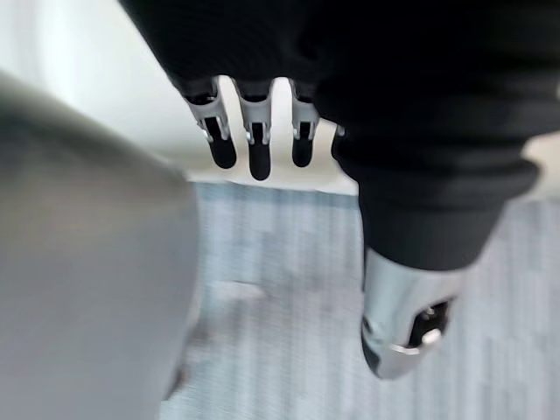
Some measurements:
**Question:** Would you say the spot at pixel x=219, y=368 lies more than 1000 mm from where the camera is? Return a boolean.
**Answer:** false

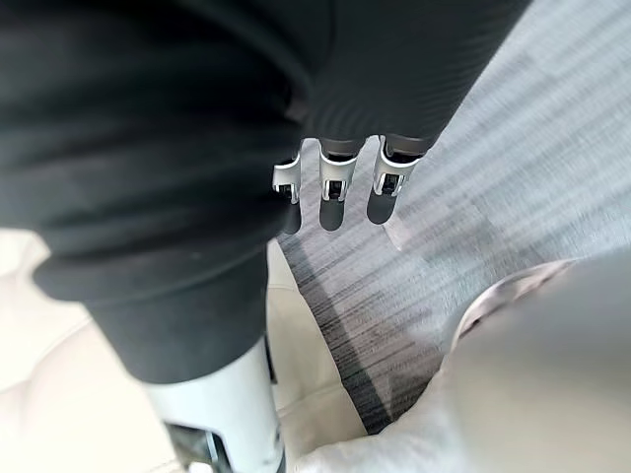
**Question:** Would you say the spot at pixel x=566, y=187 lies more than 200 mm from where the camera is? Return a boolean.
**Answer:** true

